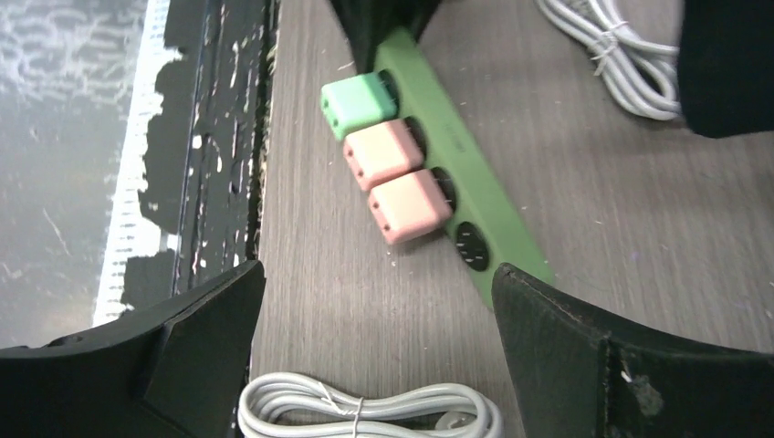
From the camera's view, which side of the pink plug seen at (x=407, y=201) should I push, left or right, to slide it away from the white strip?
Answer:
left
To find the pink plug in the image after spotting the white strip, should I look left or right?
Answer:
right
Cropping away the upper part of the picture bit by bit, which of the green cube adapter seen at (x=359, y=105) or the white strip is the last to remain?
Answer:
the white strip
